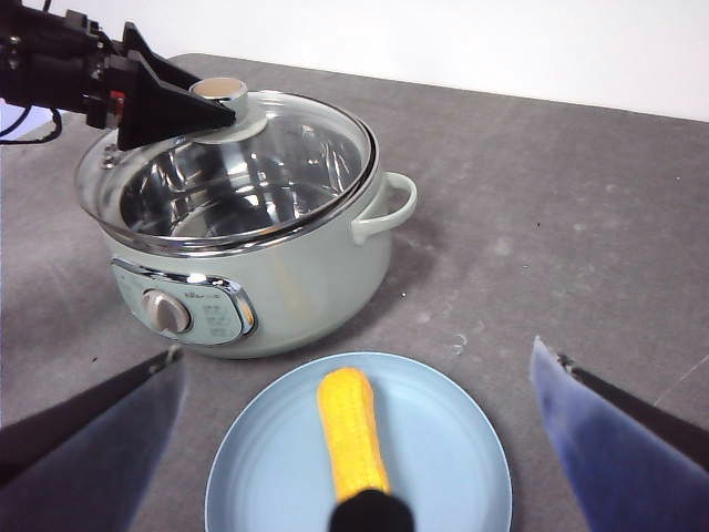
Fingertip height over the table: 243 mm
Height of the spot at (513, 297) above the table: 0 mm
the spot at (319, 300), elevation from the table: 66 mm
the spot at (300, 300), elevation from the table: 75 mm
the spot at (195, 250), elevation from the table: 135 mm
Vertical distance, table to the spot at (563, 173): 0 mm
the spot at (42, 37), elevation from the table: 262 mm
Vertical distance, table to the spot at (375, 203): 117 mm
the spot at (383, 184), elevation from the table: 119 mm
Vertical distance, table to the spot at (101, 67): 237 mm
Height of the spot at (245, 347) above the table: 40 mm
